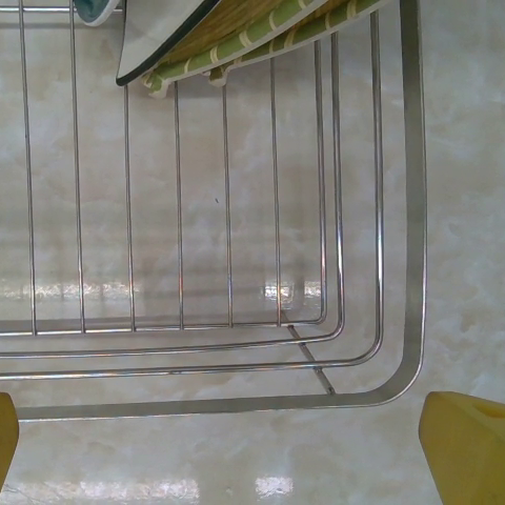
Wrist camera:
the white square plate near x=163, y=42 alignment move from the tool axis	2.5cm to the left; 7.9cm up
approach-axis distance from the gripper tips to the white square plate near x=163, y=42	15.1cm
